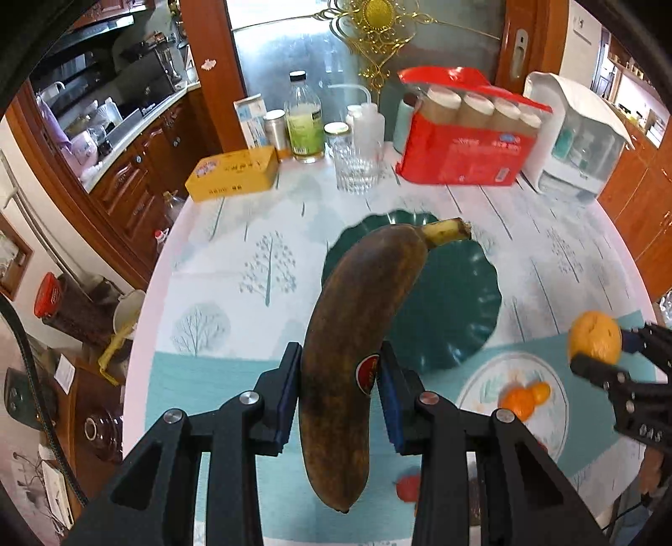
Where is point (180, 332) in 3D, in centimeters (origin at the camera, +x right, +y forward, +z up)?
(-22.3, 32.4, -6.9)

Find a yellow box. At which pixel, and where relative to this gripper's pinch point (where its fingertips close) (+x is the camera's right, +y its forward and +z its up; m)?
[233,174], offset (-0.191, 0.303, 0.244)

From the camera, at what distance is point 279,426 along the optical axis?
0.233ft

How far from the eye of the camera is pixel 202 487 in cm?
21.2

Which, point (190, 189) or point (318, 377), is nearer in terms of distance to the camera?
point (318, 377)

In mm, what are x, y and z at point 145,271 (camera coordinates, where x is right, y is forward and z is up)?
(-967, 1065, 68)

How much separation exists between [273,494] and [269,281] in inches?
11.12

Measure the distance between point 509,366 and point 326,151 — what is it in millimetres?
537

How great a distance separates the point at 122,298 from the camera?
1029 millimetres

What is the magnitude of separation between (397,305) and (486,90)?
433mm

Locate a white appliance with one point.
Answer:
(576, 142)

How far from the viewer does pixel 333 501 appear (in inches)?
3.52

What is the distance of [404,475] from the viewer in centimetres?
22.2

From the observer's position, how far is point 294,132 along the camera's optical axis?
0.446m

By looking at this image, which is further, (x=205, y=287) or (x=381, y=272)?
(x=205, y=287)

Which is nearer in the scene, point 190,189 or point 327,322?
point 327,322

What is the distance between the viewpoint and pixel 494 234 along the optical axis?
386mm

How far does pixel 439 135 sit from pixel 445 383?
1.202 ft

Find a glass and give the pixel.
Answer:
[357, 167]

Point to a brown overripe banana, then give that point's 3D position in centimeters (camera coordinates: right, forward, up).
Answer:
(357,336), at (0.9, 9.7, -2.0)

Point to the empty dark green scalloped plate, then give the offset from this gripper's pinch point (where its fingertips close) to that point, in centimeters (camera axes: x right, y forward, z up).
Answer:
(454, 306), offset (15.8, 18.5, 0.6)

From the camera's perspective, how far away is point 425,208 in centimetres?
42.2
